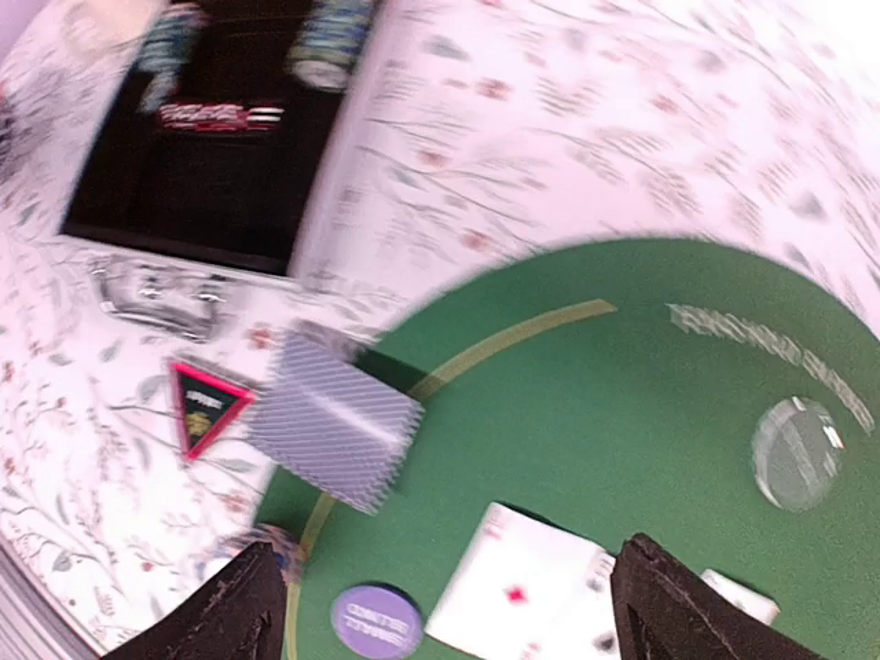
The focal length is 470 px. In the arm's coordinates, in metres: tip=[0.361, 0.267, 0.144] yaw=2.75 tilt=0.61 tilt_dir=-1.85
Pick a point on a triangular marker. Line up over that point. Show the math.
Triangular marker: pixel (209, 399)
Where the gripper would land: (468, 476)
Gap right in the image ≈ -0.146 m
Gap up in the image ≈ 0.038 m
Image right, in the arm's axes = (cos(yaw), sin(yaw)) = (cos(2.75), sin(2.75)) = (-0.924, 0.382)
Image up, in the arm's axes = (-sin(yaw), cos(yaw)) = (-0.382, -0.924)
Move = gap right × image right + gap up × image up = -0.146 × (-0.924, 0.382) + 0.038 × (-0.382, -0.924) = (0.120, -0.091) m
Target = tip + move = (0.361, 0.267) + (0.120, -0.091) = (0.481, 0.176) m
Distance to move = √(0.120² + (-0.091)²) = 0.151 m
Lined up before moving (within 0.02 m)? 0.151 ≥ 0.02, so no
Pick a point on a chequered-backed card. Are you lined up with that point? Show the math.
Chequered-backed card: pixel (334, 425)
Where the gripper would land: (468, 476)
Gap right in the image ≈ -0.065 m
Gap up in the image ≈ 0.026 m
Image right, in the arm's axes = (cos(yaw), sin(yaw)) = (cos(2.75), sin(2.75)) = (-0.924, 0.382)
Image up, in the arm's axes = (-sin(yaw), cos(yaw)) = (-0.382, -0.924)
Move = gap right × image right + gap up × image up = -0.065 × (-0.924, 0.382) + 0.026 × (-0.382, -0.924) = (0.050, -0.049) m
Target = tip + move = (0.361, 0.267) + (0.050, -0.049) = (0.411, 0.218) m
Distance to move = √(0.050² + (-0.049)²) = 0.070 m
Lined up (within 0.02 m)? 0.070 ≥ 0.02, so no
